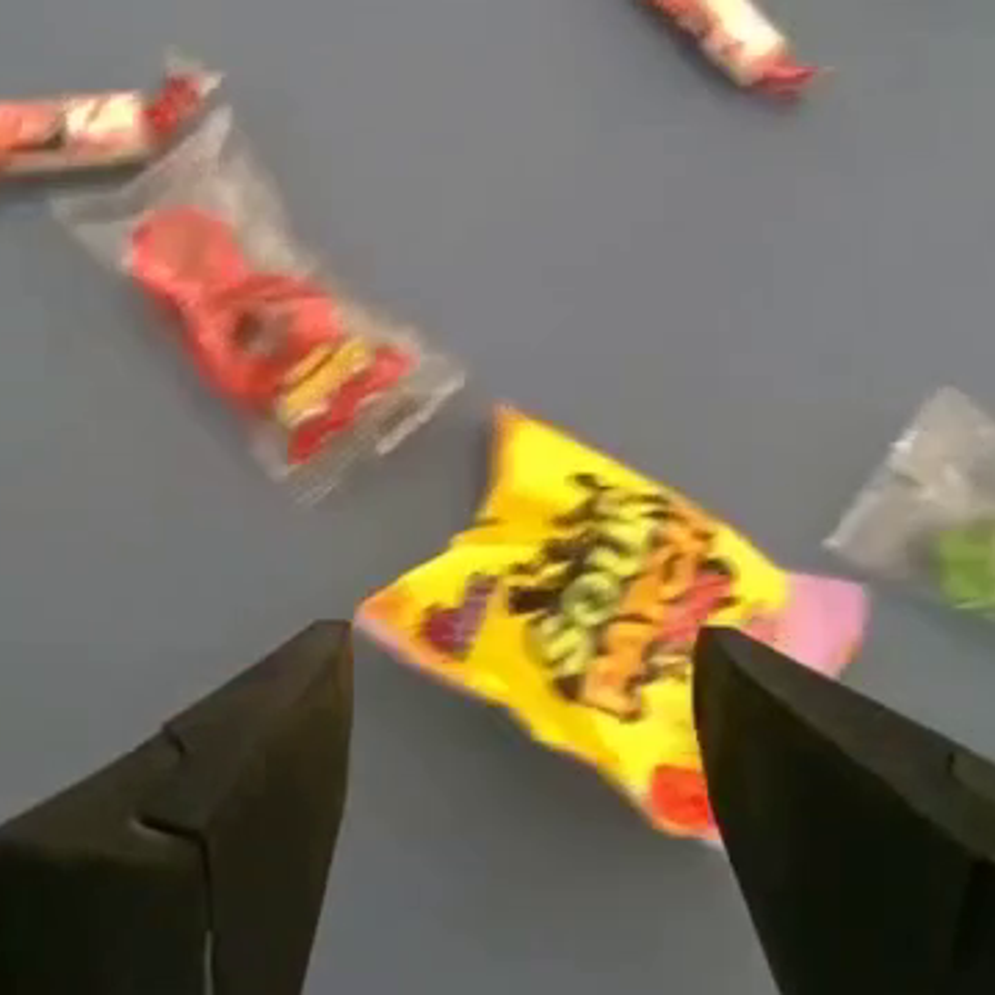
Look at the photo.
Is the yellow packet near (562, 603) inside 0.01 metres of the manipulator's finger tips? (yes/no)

no

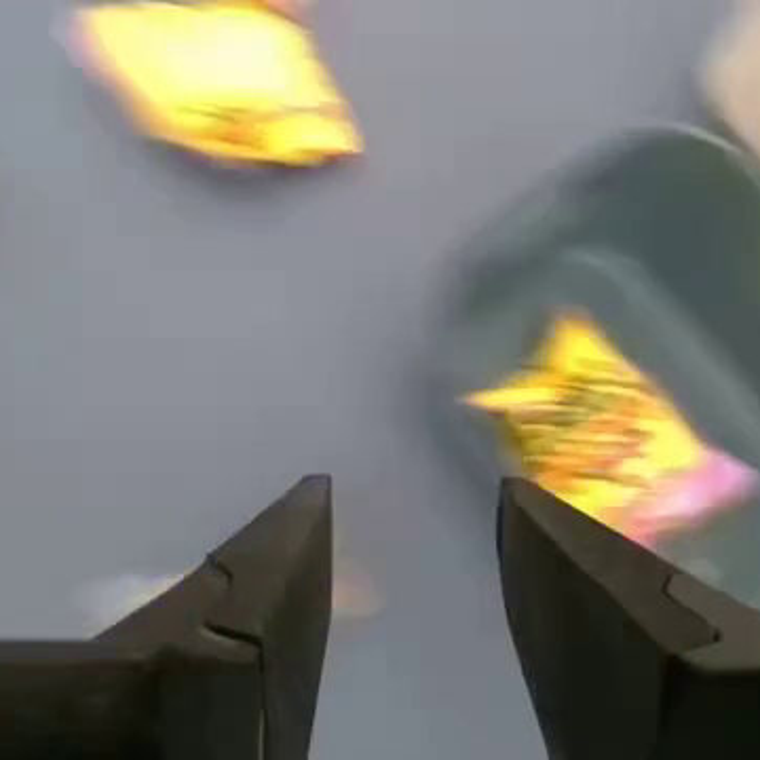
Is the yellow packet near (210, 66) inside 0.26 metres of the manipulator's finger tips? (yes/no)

yes

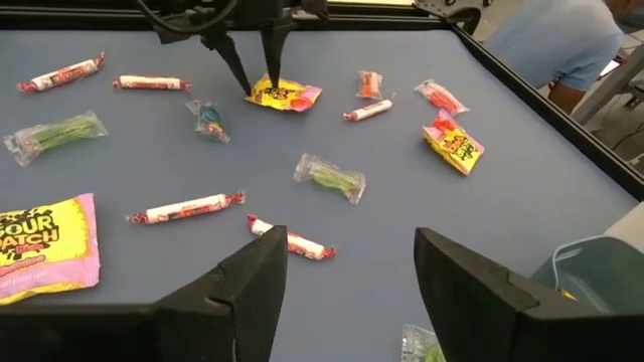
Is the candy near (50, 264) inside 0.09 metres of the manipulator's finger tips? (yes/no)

no

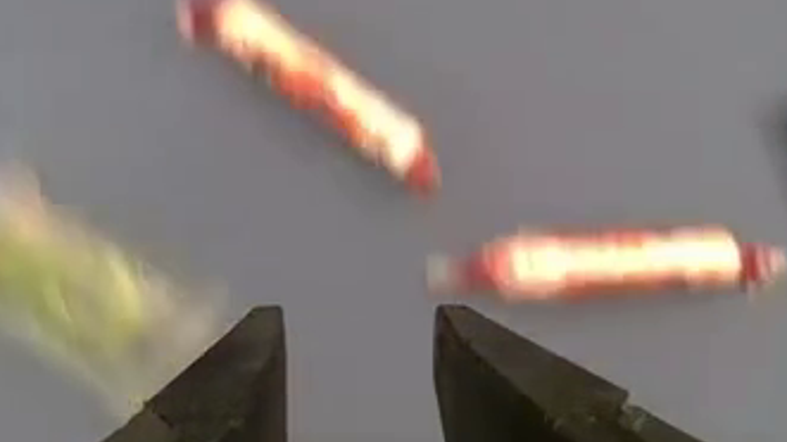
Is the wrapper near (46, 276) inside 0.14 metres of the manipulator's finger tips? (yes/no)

yes

